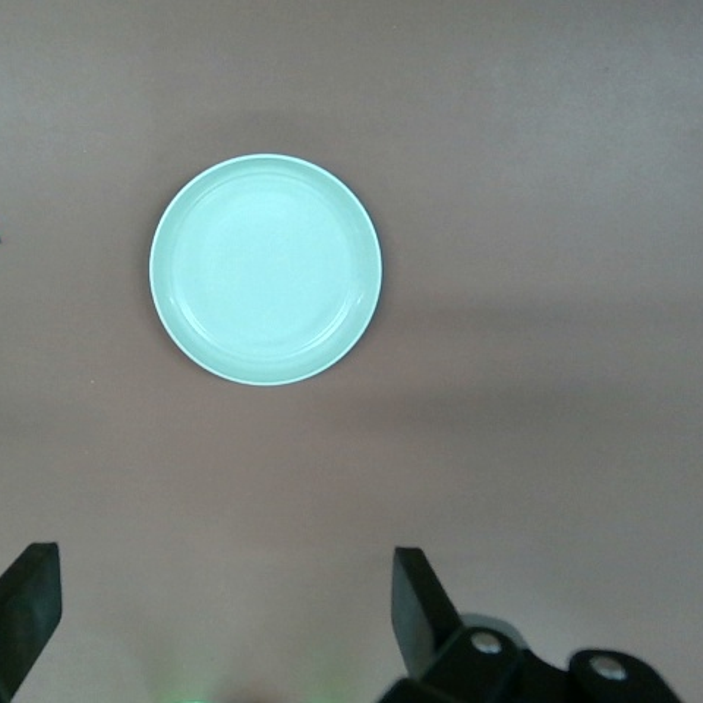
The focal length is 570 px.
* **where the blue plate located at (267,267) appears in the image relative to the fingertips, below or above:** above
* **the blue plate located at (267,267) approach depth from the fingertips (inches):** 13.8
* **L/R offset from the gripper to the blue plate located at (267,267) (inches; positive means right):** 0.5
